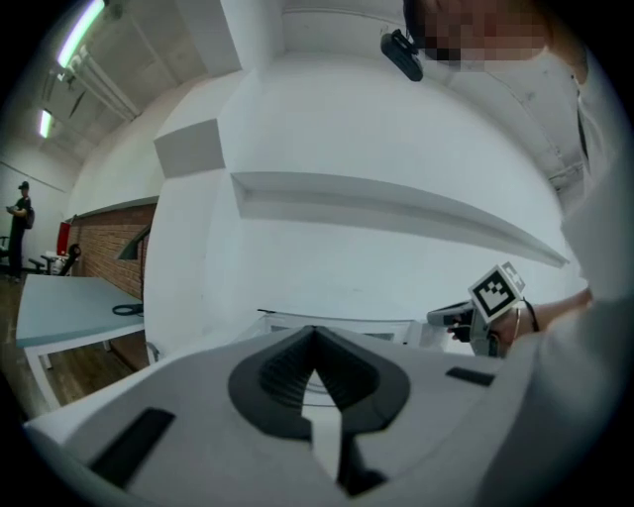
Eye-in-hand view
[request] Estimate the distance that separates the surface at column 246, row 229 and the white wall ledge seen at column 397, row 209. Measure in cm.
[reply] 74.2 cm
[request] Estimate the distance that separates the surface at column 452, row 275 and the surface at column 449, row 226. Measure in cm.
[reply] 27.3 cm
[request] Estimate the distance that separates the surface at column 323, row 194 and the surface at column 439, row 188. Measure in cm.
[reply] 53.5 cm
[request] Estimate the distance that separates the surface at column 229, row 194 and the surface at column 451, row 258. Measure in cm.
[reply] 113.5 cm
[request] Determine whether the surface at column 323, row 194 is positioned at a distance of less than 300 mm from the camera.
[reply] No
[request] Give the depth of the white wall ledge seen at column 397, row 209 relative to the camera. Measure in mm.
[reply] 672 mm
